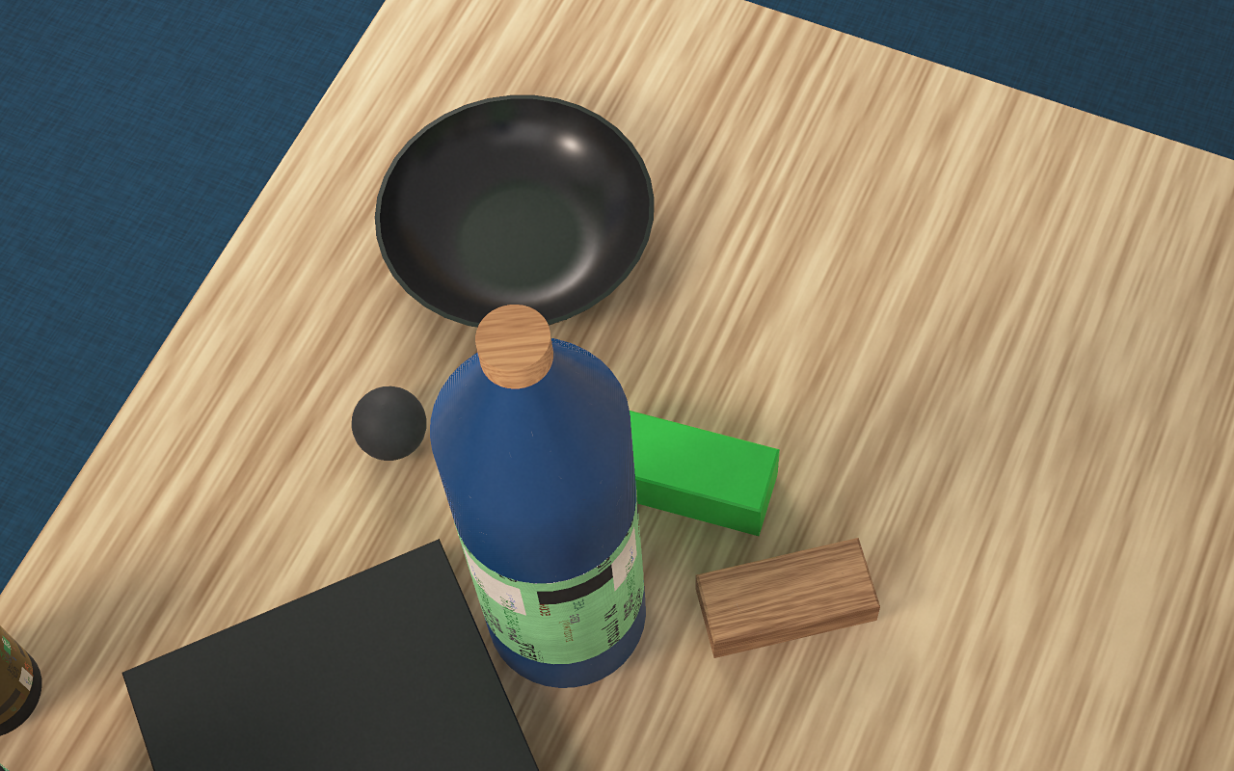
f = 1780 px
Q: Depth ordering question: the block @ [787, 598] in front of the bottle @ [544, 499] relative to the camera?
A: No.
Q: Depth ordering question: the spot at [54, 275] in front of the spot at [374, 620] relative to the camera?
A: No.
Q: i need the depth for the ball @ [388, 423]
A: 99.6 centimeters.
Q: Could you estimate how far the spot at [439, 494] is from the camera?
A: 101.9 centimeters.
